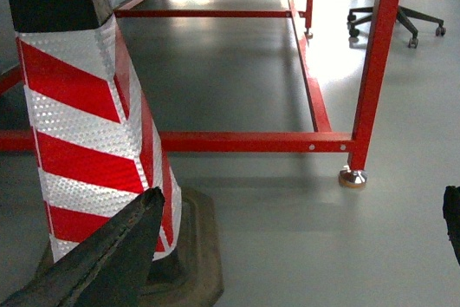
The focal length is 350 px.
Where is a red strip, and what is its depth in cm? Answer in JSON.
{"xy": [68, 85], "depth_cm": 47.4}
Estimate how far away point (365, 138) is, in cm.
87.3
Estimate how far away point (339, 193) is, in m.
0.92
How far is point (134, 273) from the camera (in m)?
0.08
